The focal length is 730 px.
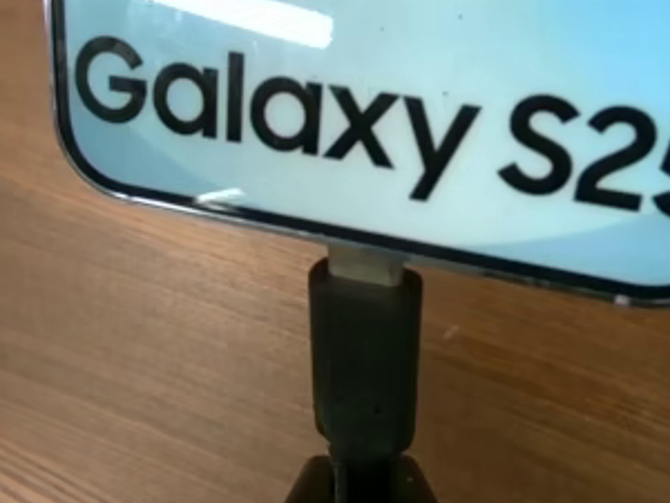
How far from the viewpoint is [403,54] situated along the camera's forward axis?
6.4 centimetres

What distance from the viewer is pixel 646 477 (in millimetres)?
294

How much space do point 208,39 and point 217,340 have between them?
11.81 inches

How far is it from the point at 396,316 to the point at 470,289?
0.256m

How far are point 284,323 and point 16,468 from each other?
0.154 m

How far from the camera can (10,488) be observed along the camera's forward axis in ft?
1.210

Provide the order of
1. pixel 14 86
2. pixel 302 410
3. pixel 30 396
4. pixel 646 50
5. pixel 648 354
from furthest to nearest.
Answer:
pixel 14 86 → pixel 30 396 → pixel 302 410 → pixel 648 354 → pixel 646 50

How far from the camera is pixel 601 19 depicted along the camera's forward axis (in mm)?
58

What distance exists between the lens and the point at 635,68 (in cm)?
5.9

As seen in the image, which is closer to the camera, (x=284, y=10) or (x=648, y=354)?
(x=284, y=10)

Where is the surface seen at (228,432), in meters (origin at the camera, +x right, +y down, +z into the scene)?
(-0.049, 0.085, 0.346)

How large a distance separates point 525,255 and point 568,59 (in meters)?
0.018

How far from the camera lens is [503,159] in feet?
0.211

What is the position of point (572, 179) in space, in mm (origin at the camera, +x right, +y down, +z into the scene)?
(21, -6, 63)

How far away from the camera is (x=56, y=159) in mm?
410

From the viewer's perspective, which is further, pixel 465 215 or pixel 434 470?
pixel 434 470

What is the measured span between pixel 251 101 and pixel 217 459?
0.983ft

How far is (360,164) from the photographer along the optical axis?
0.068m

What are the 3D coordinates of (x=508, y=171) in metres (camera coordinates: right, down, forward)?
(0.016, -0.007, 0.065)

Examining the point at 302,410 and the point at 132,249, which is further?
the point at 132,249

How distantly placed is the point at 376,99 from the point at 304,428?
288 millimetres

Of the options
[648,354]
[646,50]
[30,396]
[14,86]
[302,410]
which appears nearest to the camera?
[646,50]

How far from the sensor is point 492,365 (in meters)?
0.321
